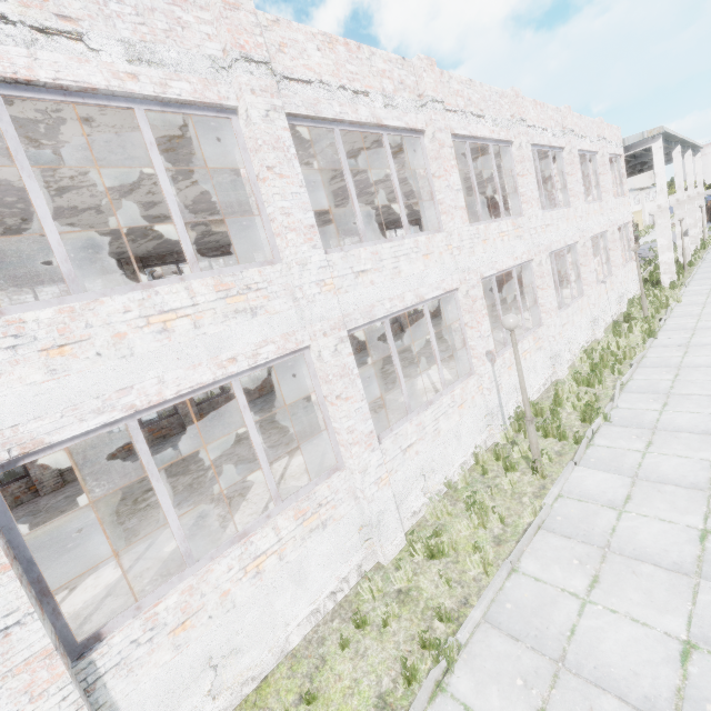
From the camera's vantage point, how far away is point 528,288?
1172 cm

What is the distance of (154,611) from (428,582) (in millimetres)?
3872

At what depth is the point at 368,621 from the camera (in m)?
5.30

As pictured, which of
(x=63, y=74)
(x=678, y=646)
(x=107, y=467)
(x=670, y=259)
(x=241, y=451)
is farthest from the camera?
(x=670, y=259)

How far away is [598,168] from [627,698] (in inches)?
771

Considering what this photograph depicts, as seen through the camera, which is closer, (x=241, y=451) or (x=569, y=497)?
(x=569, y=497)

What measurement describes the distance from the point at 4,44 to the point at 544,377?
12.9 meters

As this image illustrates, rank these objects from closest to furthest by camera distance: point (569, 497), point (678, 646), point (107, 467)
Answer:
1. point (678, 646)
2. point (569, 497)
3. point (107, 467)

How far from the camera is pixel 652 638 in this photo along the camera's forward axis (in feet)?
13.5

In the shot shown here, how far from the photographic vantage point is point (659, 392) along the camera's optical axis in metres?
9.33

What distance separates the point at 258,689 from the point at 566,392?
9843 mm

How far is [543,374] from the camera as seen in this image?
448 inches

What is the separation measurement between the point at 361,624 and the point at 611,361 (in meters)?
11.6

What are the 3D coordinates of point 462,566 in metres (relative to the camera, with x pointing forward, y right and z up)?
(5.80, 1.75, -3.43)

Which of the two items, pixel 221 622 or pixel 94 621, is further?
pixel 94 621

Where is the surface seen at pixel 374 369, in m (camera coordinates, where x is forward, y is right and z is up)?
(15.12, 0.83, -0.59)

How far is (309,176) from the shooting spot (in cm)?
956

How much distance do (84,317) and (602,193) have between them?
2065 centimetres

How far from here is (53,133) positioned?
495 cm

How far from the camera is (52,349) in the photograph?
3592 mm

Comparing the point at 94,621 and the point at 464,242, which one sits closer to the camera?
the point at 94,621

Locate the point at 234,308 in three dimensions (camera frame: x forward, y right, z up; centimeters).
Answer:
(484, -164, 64)

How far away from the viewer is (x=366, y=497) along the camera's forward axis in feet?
19.7
